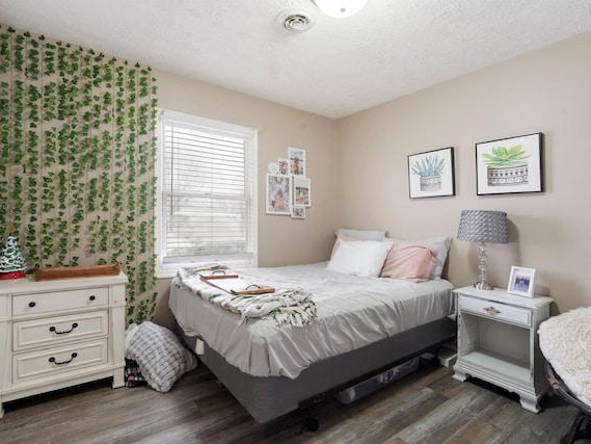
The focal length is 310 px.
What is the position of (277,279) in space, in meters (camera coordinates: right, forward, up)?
(-0.16, 2.69, -0.49)

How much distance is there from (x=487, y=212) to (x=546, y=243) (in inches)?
19.2

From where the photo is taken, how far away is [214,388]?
2172mm

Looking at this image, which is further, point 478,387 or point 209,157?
point 209,157

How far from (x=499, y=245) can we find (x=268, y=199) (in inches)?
86.3

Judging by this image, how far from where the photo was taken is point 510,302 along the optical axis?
2.18m

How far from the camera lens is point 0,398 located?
176 cm

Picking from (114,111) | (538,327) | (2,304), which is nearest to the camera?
(2,304)

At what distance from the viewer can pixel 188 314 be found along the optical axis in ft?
7.54

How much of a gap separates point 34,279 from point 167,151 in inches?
57.1

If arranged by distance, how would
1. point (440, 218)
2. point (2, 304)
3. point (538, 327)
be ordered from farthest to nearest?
point (440, 218)
point (538, 327)
point (2, 304)

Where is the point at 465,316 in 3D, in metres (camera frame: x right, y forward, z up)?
(1.34, 2.52, -0.75)

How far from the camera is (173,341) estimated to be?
2.40m

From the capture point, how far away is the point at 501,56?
257 centimetres

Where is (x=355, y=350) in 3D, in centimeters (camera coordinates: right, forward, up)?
(37, 197, -81)

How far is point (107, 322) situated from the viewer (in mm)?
2100

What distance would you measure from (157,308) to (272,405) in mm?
1625

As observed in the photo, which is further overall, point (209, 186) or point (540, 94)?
point (209, 186)

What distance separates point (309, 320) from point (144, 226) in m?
1.78

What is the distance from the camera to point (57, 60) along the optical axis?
91.2 inches

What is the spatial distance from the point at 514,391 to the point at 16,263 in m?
3.39

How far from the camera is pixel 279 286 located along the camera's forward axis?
234 centimetres

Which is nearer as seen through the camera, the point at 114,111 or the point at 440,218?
the point at 114,111
